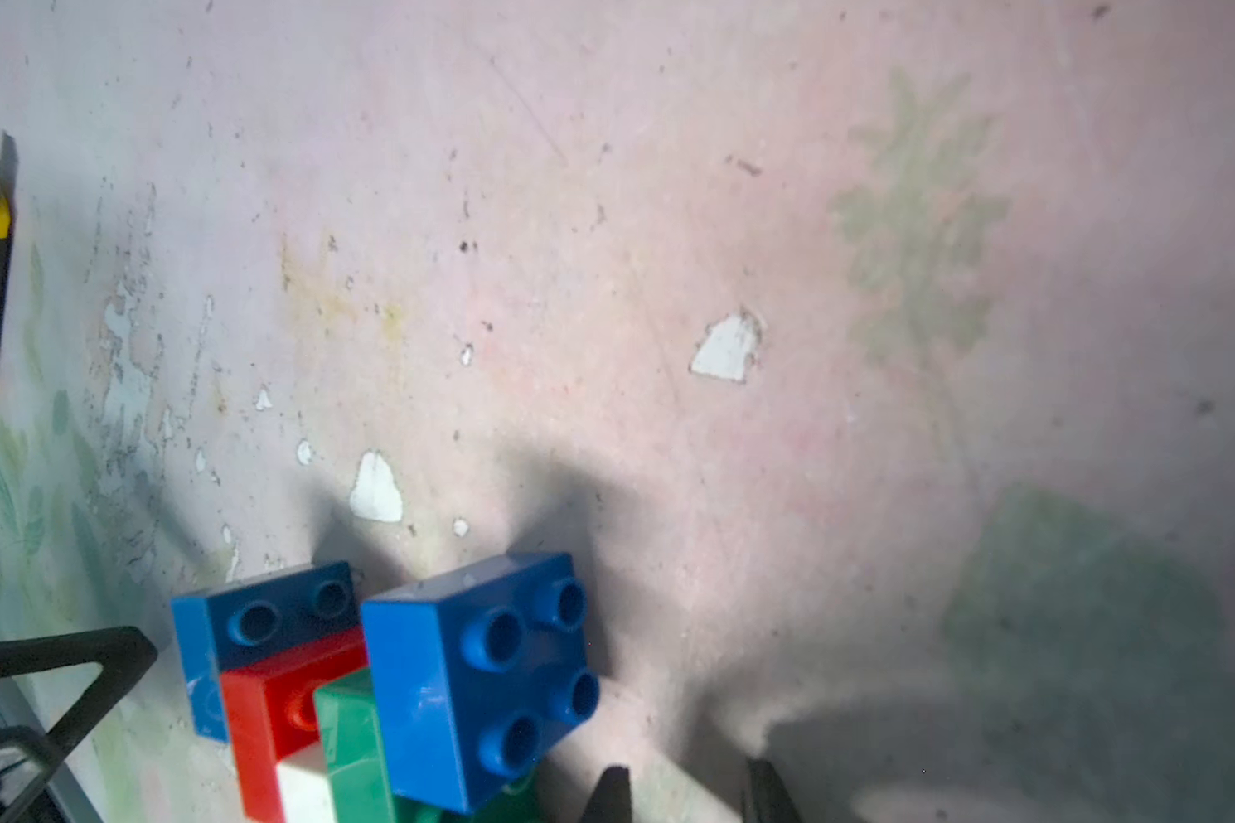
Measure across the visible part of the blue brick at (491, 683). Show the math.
Physical span ≈ 3.5 cm
Endpoints: (376, 703), (586, 667)
Span in the image = √((586 - 376)² + (703 - 667)²) = 213 px
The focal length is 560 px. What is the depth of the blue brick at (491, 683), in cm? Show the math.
Depth = focal length · physical span / span in the image = 560 · 3.5 / 213 = 9.2 cm
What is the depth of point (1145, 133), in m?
0.06
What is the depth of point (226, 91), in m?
0.16
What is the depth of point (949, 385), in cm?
7.7
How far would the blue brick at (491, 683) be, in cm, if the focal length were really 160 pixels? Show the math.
Depth = focal length · physical span / span in the image = 160 · 3.5 / 213 = 2.6 cm
